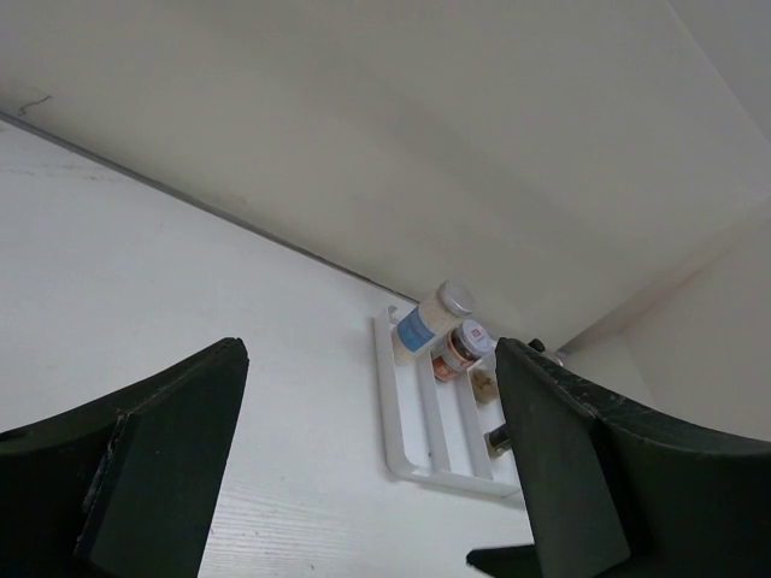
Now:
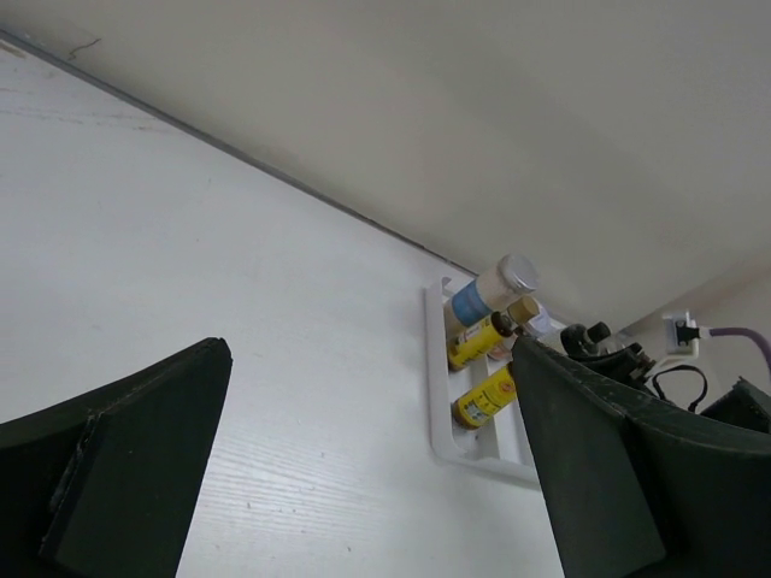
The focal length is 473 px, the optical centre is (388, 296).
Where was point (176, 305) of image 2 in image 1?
[133, 343]
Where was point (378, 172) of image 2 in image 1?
[323, 212]
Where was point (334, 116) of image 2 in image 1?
[279, 162]
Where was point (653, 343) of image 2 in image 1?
[588, 359]
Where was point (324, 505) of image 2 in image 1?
[286, 526]
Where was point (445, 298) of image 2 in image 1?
[392, 325]
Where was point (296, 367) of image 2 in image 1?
[253, 397]
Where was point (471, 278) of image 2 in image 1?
[414, 306]
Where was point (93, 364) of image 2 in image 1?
[52, 403]
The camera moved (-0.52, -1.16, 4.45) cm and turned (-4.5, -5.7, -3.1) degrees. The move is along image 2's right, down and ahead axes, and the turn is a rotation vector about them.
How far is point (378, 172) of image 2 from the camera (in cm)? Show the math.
Same point in image 1: (323, 212)
Lens distortion: small
Corrected for the turn = (323, 212) rotated by (4.5, 5.7, 3.1) degrees = (375, 172)
Parallax in x = 375 - 378 = -3 px, too small to triangulate
Estimated depth: about 66.9 cm
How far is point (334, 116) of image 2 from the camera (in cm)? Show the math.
Same point in image 1: (279, 162)
Lens distortion: small
Corrected for the turn = (279, 162) rotated by (4.5, 5.7, 3.1) degrees = (334, 119)
Parallax in y = 119 - 116 = 3 px, too small to triangulate
Estimated depth: about 59.9 cm
